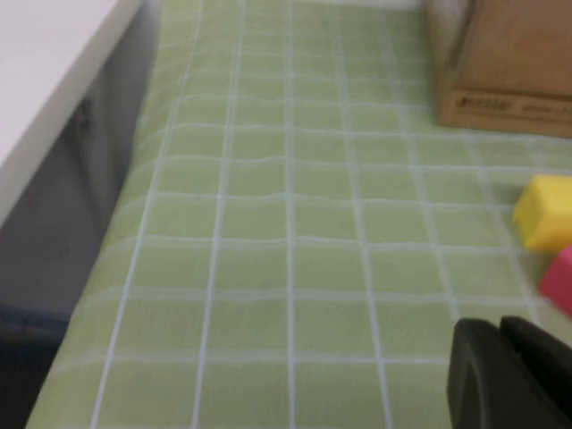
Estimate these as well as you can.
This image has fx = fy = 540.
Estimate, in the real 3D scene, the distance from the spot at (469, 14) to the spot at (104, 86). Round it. 47 cm
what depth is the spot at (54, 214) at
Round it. 87 cm
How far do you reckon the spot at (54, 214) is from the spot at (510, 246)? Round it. 72 cm
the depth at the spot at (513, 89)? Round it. 44 cm
